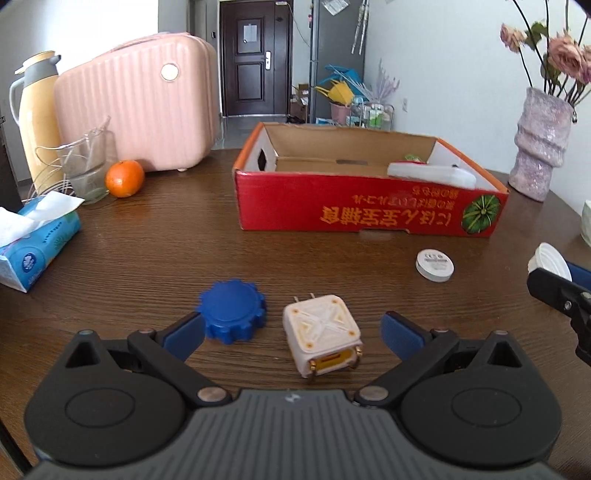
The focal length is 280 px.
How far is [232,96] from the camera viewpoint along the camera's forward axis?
4.078m

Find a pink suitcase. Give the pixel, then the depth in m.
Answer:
[140,103], 0.344 m

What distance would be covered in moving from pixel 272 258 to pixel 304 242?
0.040 metres

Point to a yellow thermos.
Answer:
[35,115]

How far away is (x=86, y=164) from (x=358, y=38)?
9.555ft

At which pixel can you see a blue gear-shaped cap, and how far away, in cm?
[233,310], 19.3 cm

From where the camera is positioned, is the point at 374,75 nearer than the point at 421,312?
No

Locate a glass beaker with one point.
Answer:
(91, 170)

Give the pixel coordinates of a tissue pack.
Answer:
[33,244]

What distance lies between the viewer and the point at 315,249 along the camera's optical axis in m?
0.279

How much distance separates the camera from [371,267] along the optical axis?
258 mm

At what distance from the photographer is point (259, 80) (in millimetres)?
3922

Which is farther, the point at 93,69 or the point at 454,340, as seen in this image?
the point at 93,69

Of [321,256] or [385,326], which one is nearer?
[385,326]

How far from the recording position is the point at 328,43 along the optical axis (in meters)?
2.256

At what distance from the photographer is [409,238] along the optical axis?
29.7 centimetres

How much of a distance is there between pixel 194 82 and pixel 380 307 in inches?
15.32

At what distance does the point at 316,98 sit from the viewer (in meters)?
2.626

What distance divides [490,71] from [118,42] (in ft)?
9.549

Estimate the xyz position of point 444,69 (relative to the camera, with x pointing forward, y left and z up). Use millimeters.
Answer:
(1031, -760, 890)

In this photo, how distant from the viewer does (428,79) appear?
121.4 centimetres

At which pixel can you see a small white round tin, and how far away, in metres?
(435, 265), 0.248 metres

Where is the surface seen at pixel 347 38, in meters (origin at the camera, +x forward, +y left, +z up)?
(2.206, -0.547, 2.126)
